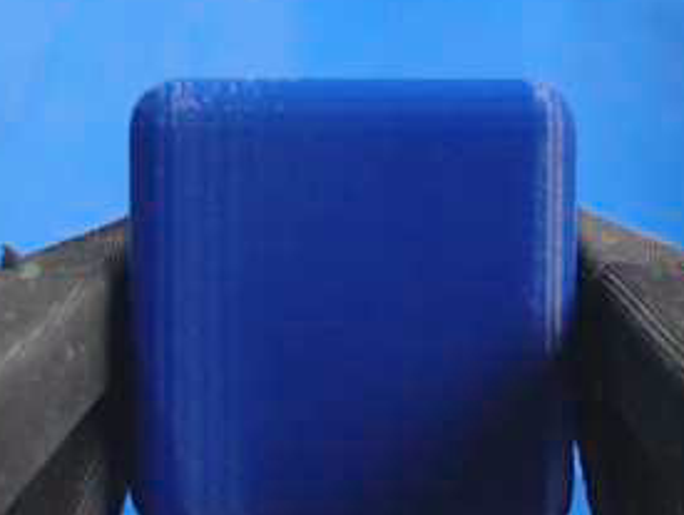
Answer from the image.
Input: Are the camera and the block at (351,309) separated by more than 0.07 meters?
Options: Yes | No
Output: Yes
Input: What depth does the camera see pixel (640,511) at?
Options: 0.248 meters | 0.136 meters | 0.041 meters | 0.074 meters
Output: 0.136 meters
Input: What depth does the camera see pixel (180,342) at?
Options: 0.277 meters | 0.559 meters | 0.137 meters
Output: 0.137 meters
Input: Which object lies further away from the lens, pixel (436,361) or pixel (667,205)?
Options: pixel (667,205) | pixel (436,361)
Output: pixel (667,205)
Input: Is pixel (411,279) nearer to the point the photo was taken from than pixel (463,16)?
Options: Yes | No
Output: Yes
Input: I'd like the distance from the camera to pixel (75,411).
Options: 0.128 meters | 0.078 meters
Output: 0.128 meters
